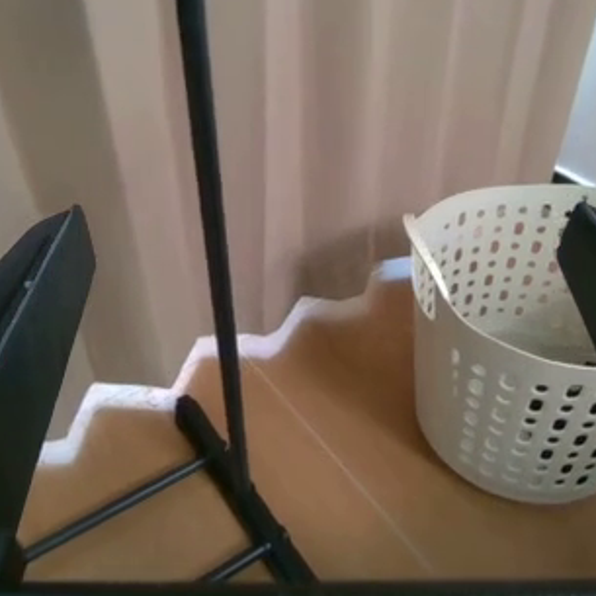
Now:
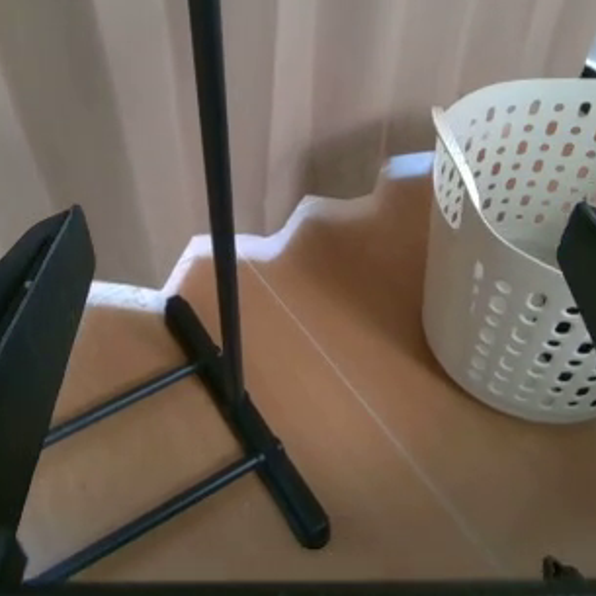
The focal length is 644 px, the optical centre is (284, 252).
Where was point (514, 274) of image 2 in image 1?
[486, 357]
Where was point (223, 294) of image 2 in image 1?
[227, 385]
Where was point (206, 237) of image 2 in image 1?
[210, 336]
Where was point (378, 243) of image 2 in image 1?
[371, 340]
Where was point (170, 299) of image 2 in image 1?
[180, 399]
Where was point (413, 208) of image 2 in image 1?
[401, 306]
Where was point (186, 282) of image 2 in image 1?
[194, 382]
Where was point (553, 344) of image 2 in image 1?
[530, 422]
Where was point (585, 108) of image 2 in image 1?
[546, 209]
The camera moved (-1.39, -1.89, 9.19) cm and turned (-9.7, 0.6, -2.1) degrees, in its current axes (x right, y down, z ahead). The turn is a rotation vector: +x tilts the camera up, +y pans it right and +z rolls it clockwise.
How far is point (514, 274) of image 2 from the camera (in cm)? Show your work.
Same point in image 1: (486, 357)
Lens distortion: small
Corrected for the turn = (486, 357) rotated by (9.7, -0.6, 2.1) degrees = (474, 254)
Disparity in x = 474 − 514 = -40 px
Pixels from centre = 474 − 284 = 190 px
Depth = (focal length × move right − pixels from centre × move ahead) / disparity = (644 × (-1.39) − 190 × 9.19) / (-40) = (-895.16 − 1746.1) / (-40) = -2641.26 / (-40) = 66.0 cm
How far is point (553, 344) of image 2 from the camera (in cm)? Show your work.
Same point in image 1: (530, 422)
Lens distortion: small
Corrected for the turn = (530, 422) rotated by (9.7, -0.6, 2.1) degrees = (511, 317)
Disparity in x = 511 − 553 = -42 px
Pixels from centre = 511 − 284 = 227 px
Depth = (focal length × move right − pixels from centre × move ahead) / disparity = (644 × (-1.39) − 227 × 9.19) / (-42) = (-895.16 − 2086.13) / (-42) = -2981.29 / (-42) = 71.0 cm
